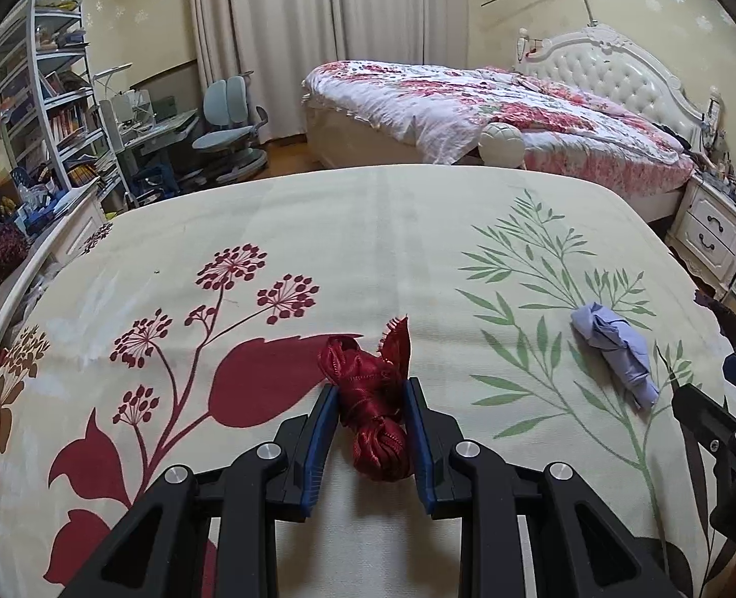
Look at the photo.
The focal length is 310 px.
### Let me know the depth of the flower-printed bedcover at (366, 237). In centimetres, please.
23.3 cm or so.

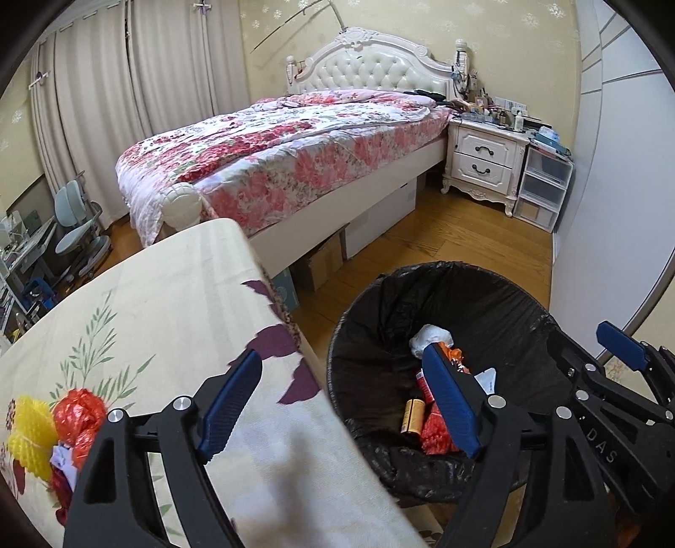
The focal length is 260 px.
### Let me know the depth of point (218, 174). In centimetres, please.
53.1 cm or so.

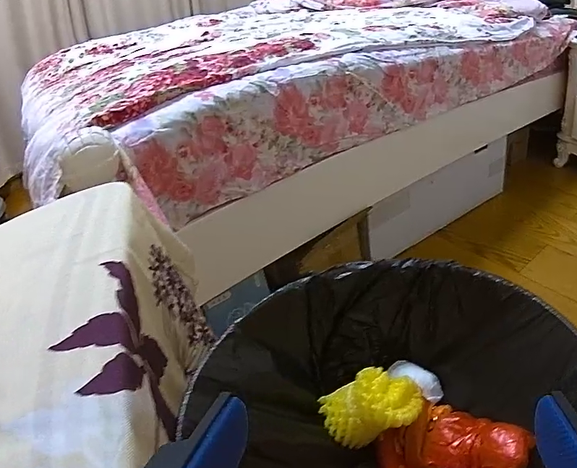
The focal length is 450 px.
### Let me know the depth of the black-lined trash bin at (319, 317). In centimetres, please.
35.3 cm or so.

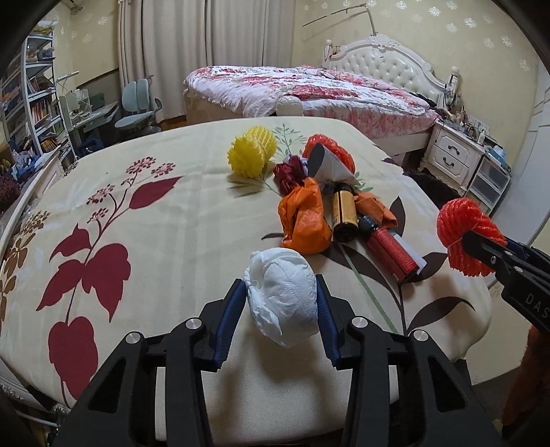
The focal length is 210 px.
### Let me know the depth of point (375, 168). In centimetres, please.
29.8 cm or so.

